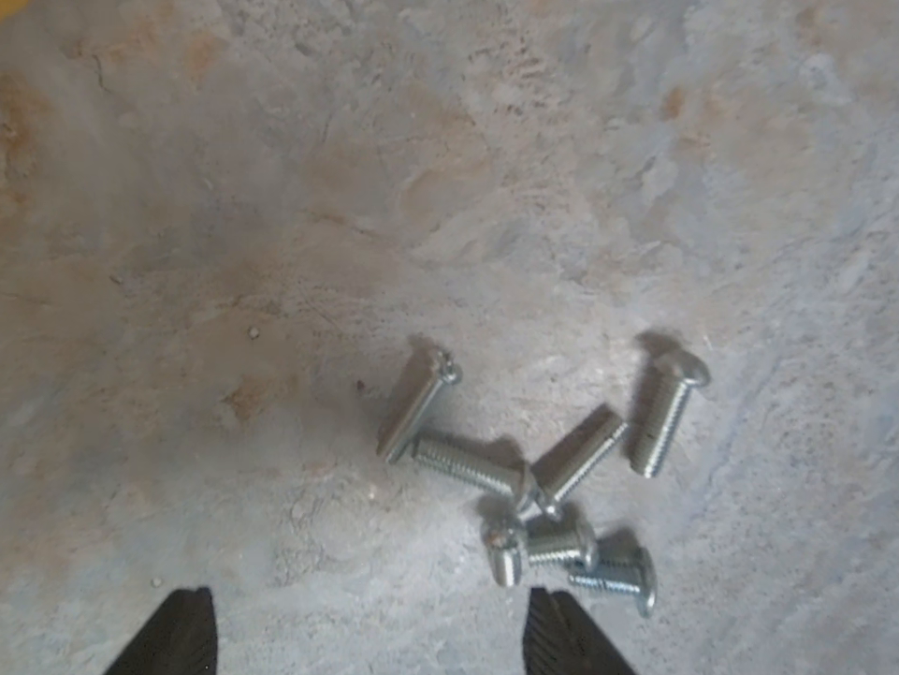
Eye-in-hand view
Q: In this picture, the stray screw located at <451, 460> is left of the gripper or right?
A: right
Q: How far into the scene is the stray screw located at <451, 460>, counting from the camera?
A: 117 millimeters
